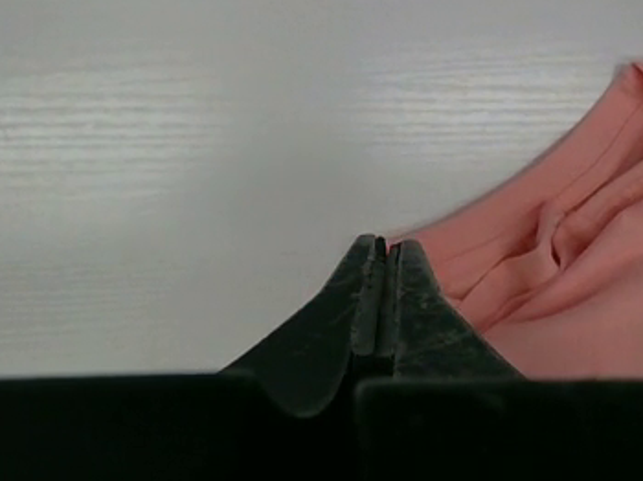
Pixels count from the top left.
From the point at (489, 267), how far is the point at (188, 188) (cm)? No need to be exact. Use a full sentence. The segment joining the point at (489, 267) and the point at (188, 188) has a length of 13cm.
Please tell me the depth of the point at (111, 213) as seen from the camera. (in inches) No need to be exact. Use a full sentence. In camera coordinates, the point at (111, 213) has a depth of 12in.
